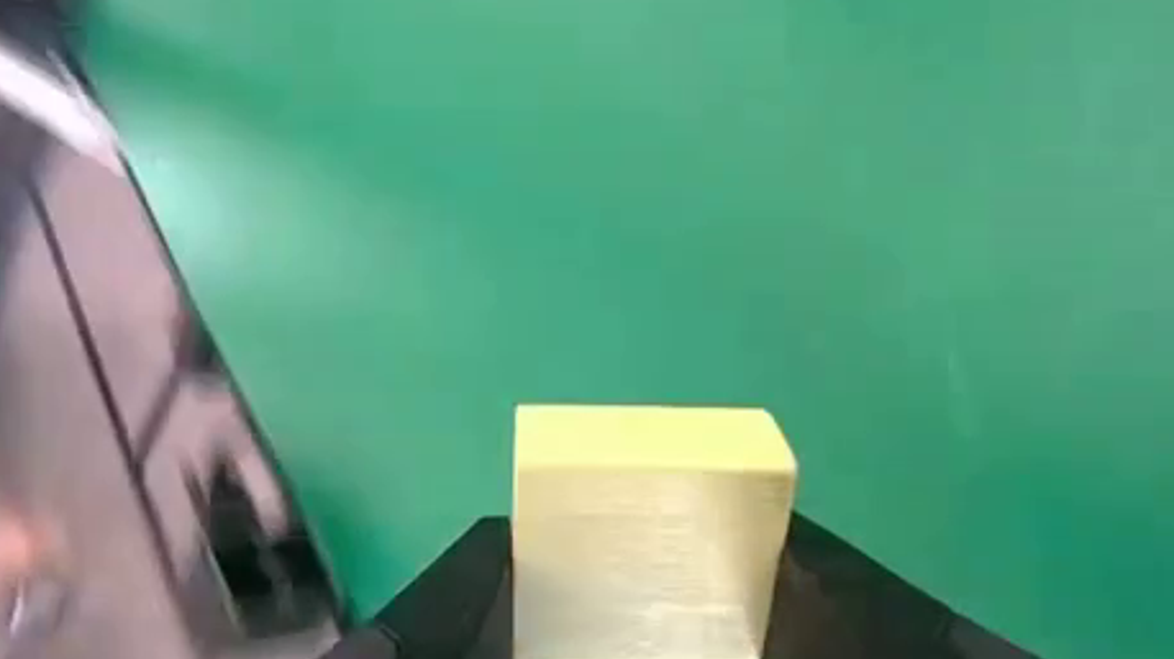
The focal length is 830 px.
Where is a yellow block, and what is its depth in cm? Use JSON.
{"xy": [652, 532], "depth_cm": 8.9}
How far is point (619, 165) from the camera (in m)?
0.227
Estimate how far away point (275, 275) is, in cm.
34.8
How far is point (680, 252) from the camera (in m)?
0.214
